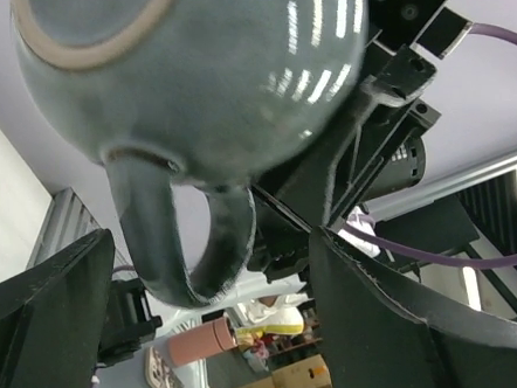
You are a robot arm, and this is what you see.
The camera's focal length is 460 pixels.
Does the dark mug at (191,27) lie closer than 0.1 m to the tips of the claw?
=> yep
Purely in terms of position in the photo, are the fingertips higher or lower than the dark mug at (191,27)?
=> lower
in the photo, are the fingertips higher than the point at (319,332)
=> yep
